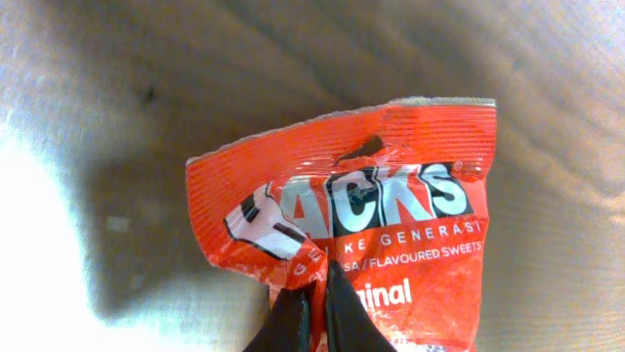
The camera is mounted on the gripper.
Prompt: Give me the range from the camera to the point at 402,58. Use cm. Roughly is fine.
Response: 12 cm

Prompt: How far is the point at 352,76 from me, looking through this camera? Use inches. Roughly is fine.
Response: 4 in

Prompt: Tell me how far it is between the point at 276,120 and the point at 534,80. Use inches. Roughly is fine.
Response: 5 in

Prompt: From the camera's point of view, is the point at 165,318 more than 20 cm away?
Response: nope

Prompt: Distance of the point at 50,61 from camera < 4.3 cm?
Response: nope

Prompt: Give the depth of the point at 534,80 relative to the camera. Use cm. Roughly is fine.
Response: 16 cm

